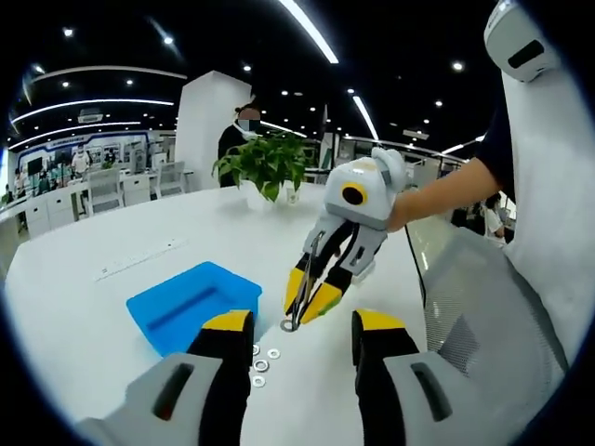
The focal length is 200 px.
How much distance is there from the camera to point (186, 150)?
2.83 m

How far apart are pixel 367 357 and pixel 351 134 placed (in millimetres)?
6238

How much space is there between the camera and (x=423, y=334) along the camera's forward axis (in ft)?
0.76

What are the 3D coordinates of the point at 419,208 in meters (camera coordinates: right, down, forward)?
(0.170, -0.021, 0.245)

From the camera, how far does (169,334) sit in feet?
0.62

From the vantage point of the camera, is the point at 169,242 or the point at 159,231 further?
the point at 159,231

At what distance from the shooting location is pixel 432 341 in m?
0.24

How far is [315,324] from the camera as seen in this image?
0.862ft

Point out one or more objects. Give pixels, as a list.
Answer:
- washer [288,325]

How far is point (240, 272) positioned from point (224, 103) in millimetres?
3487

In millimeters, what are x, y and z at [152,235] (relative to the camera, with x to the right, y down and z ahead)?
(-444, 36, 458)

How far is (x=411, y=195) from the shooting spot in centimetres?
24.3

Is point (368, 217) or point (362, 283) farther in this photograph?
point (362, 283)

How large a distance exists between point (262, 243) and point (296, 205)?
482 millimetres

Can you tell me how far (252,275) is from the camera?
0.37 meters

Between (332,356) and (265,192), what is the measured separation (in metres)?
0.62

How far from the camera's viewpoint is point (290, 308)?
17.8 centimetres

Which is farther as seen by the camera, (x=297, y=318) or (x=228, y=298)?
(x=228, y=298)
